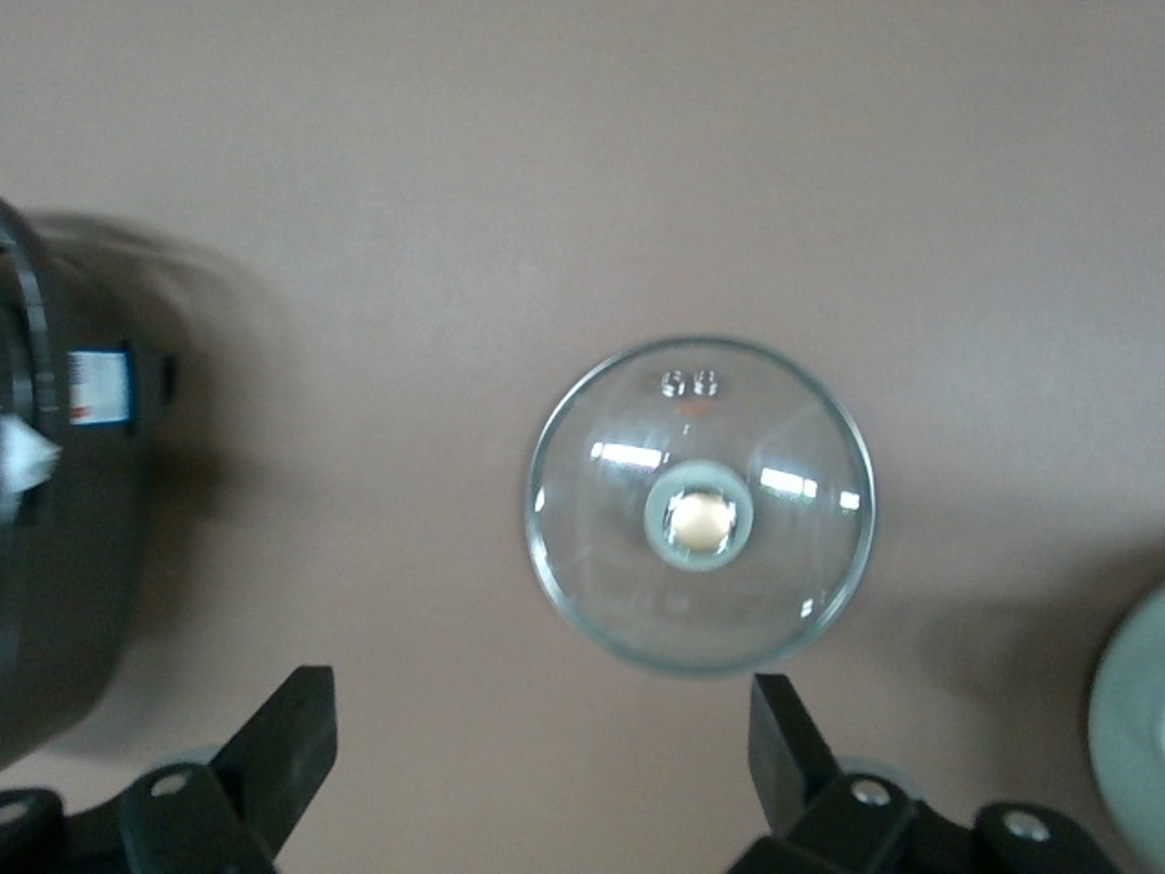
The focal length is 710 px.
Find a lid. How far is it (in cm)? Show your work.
Pixel: (603, 565)
Endpoints: (528, 484), (873, 527)
Apparent size = sqrt((873 - 528)^2 + (527 - 484)^2) = 348 px
Real size: about 24.4 cm
Distance from the camera = focal length * real size / apparent size = 710 * 24.4 / 348 = 49.8 cm
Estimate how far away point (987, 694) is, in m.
0.492
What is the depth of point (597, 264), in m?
0.490
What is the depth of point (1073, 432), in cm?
47.2
